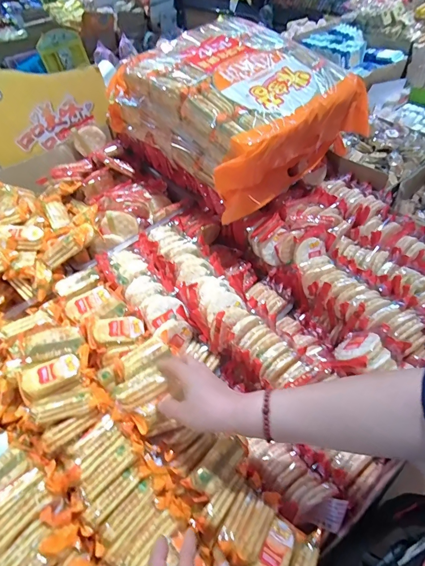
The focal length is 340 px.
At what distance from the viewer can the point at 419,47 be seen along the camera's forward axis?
96.5cm

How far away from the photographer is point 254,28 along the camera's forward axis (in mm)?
682

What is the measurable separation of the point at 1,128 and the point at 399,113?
101.7 cm

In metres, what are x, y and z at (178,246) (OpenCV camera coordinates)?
(-0.063, -0.068, 0.628)

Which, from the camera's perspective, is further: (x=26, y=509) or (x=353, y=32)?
(x=353, y=32)

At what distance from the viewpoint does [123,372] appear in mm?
483

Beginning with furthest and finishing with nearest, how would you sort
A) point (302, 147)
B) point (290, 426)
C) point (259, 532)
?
point (302, 147) > point (259, 532) > point (290, 426)

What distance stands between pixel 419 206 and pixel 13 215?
81.5 cm

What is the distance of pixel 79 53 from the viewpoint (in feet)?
7.611

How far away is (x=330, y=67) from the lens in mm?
614

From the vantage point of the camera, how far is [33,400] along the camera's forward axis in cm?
45.3

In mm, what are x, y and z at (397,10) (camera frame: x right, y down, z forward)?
(577, -852, 1058)

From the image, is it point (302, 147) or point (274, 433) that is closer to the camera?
point (274, 433)

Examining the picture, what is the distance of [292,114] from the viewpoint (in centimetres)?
54.3

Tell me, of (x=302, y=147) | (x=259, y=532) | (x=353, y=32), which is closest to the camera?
(x=259, y=532)

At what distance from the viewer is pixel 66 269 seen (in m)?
0.627

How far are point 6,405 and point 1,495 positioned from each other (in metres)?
0.129

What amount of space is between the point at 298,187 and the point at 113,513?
25.15 inches

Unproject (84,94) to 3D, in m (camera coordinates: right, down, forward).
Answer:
(-0.277, -0.409, 0.735)

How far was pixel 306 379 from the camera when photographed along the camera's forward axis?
18.65 inches

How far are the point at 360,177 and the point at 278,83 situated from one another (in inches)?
10.48

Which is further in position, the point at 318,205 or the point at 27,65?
the point at 27,65

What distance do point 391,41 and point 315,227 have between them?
31.89 inches
